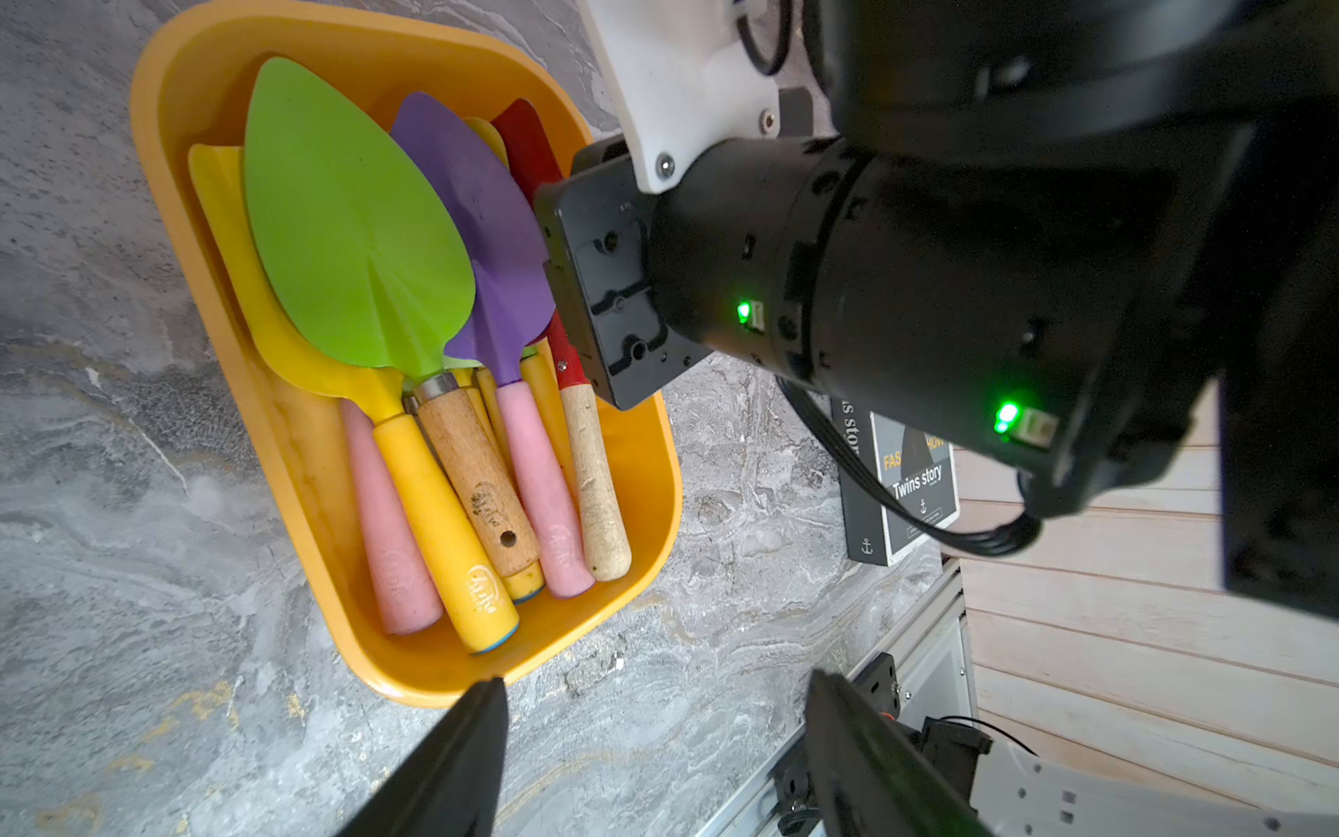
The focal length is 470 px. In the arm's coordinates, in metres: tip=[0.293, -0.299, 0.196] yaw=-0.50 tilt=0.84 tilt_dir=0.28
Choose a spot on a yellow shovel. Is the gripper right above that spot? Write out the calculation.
Yellow shovel: at (434, 521)
Where the gripper would land: (464, 578)
Error right in the image ≈ -0.012 m
Error up in the image ≈ 0.023 m
Image right, in the arm's axes = (cos(yaw), sin(yaw)) = (cos(-0.50), sin(-0.50)) = (0.878, -0.479)
Image up, in the arm's axes = (-sin(yaw), cos(yaw)) = (0.479, 0.878)
Move = error right · image right + error up · image up = -0.012 · (0.878, -0.479) + 0.023 · (0.479, 0.878) = (0.000, 0.026) m
New position = tip + move = (0.293, -0.299) + (0.000, 0.026) = (0.293, -0.273) m
Length of the move = √(0.000² + 0.026²) = 0.026 m
Lined up (within 0.02 m)? 0.026 ≥ 0.02, so no
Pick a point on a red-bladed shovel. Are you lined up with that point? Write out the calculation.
Red-bladed shovel: at (594, 472)
Where the gripper would land: (464, 578)
Error right in the image ≈ 0.056 m
Error up in the image ≈ 0.042 m
Image right, in the arm's axes = (cos(yaw), sin(yaw)) = (cos(-0.50), sin(-0.50)) = (0.878, -0.479)
Image up, in the arm's axes = (-sin(yaw), cos(yaw)) = (0.479, 0.878)
Move = error right · image right + error up · image up = 0.056 · (0.878, -0.479) + 0.042 · (0.479, 0.878) = (0.069, 0.010) m
New position = tip + move = (0.293, -0.299) + (0.069, 0.010) = (0.362, -0.289) m
Length of the move = √(0.069² + 0.010²) = 0.070 m
Lined up (within 0.02 m)? 0.070 ≥ 0.02, so no
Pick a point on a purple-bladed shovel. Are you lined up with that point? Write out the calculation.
Purple-bladed shovel: at (493, 238)
Where the gripper would land: (464, 578)
Error right in the image ≈ 0.004 m
Error up in the image ≈ 0.134 m
Image right, in the arm's axes = (cos(yaw), sin(yaw)) = (cos(-0.50), sin(-0.50)) = (0.878, -0.479)
Image up, in the arm's axes = (-sin(yaw), cos(yaw)) = (0.479, 0.878)
Move = error right · image right + error up · image up = 0.004 · (0.878, -0.479) + 0.134 · (0.479, 0.878) = (0.068, 0.116) m
New position = tip + move = (0.293, -0.299) + (0.068, 0.116) = (0.361, -0.183) m
Length of the move = √(0.068² + 0.116²) = 0.134 m
Lined up (within 0.02 m)? 0.134 ≥ 0.02, so no
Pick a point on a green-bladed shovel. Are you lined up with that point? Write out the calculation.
Green-bladed shovel: at (353, 224)
Where the gripper would land: (464, 578)
Error right in the image ≈ -0.046 m
Error up in the image ≈ 0.125 m
Image right, in the arm's axes = (cos(yaw), sin(yaw)) = (cos(-0.50), sin(-0.50)) = (0.878, -0.479)
Image up, in the arm's axes = (-sin(yaw), cos(yaw)) = (0.479, 0.878)
Move = error right · image right + error up · image up = -0.046 · (0.878, -0.479) + 0.125 · (0.479, 0.878) = (0.019, 0.132) m
New position = tip + move = (0.293, -0.299) + (0.019, 0.132) = (0.312, -0.167) m
Length of the move = √(0.019² + 0.132²) = 0.133 m
Lined up (within 0.02 m)? 0.133 ≥ 0.02, so no
